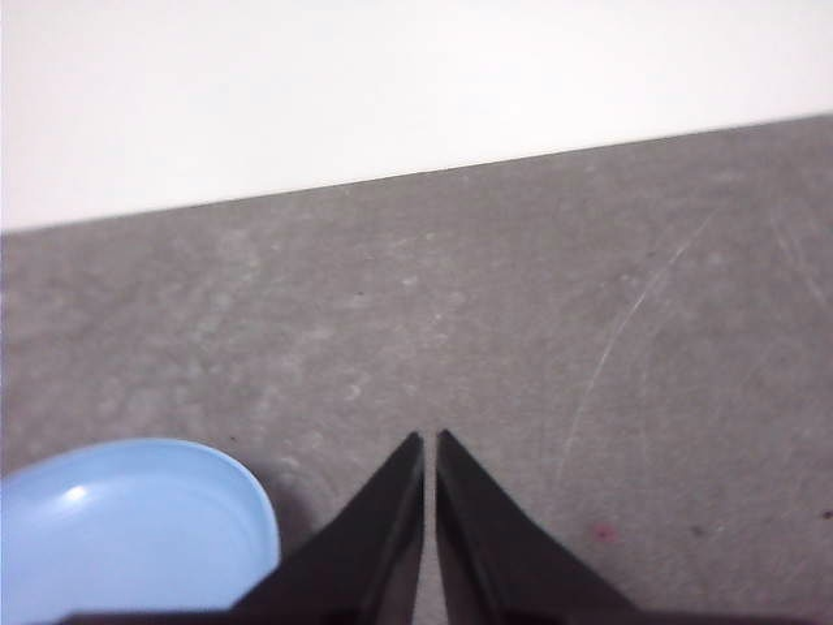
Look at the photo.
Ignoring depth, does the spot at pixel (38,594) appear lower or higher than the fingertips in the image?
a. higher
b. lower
b
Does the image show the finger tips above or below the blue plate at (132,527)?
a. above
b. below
a
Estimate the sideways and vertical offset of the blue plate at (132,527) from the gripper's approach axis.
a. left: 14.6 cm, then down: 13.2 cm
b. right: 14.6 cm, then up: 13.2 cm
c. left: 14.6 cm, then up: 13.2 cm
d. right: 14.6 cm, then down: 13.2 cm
a
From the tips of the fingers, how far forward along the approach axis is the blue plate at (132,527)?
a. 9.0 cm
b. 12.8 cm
b
